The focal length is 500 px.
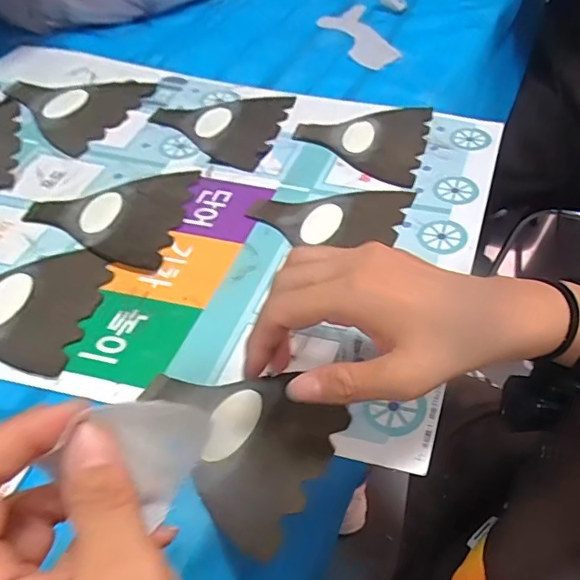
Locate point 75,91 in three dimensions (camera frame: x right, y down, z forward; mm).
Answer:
(-200, -186, 620)

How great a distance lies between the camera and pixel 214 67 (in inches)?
25.13

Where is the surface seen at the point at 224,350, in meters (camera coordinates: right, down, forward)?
(-0.041, 0.045, 0.358)

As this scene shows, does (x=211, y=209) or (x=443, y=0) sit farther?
(x=443, y=0)

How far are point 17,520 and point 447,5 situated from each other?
71.2cm

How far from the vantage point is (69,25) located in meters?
0.725

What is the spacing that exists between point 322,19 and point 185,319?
18.20 inches

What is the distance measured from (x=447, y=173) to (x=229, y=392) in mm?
285

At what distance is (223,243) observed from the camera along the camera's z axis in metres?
0.439

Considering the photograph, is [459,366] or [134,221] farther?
[134,221]

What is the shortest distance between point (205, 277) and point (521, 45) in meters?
0.597

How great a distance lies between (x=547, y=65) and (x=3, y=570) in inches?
33.50

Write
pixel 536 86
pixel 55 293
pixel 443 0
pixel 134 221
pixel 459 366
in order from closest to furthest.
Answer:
pixel 459 366 < pixel 55 293 < pixel 134 221 < pixel 443 0 < pixel 536 86

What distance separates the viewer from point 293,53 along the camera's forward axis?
64.0 centimetres

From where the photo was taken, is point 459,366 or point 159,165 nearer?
point 459,366

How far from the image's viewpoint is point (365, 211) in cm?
43.8

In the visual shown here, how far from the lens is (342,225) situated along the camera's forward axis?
16.95 inches

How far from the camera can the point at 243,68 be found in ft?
2.053

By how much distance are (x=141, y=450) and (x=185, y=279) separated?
22.0cm

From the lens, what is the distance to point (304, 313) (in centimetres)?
24.6

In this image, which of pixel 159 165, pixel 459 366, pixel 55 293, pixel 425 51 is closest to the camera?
pixel 459 366

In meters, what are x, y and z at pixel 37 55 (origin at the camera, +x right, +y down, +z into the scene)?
(-0.253, -0.235, 0.679)

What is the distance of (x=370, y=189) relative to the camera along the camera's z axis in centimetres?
46.5
